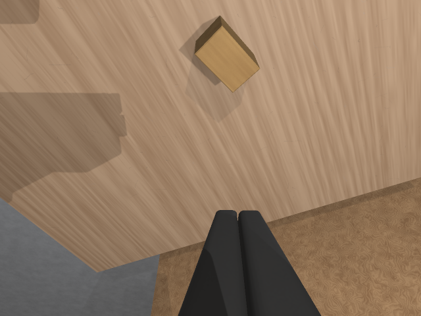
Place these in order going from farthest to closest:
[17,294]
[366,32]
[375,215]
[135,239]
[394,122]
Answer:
1. [17,294]
2. [375,215]
3. [135,239]
4. [394,122]
5. [366,32]

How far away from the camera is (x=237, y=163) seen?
39.5 cm

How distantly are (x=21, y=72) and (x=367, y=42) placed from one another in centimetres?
37.8

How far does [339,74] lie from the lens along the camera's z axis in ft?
1.046

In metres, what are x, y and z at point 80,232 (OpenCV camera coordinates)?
(-0.225, 0.128, 0.483)

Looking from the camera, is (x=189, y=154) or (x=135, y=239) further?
(x=135, y=239)

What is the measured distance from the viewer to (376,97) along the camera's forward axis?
1.104ft

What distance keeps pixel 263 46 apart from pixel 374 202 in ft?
1.744

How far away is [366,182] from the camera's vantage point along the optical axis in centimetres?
41.9

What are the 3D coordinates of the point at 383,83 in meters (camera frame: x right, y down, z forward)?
(0.201, -0.087, 0.326)

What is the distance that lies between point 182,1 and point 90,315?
2.805 metres

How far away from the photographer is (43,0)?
10.65 inches

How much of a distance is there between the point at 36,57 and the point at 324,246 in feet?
2.065

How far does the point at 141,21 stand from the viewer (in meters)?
0.283

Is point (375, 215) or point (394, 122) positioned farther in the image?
point (375, 215)

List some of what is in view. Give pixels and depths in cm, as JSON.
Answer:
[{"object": "block", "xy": [225, 54], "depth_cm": 25.7}]

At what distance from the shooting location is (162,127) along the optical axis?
35.8 centimetres

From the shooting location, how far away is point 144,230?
48.2 centimetres
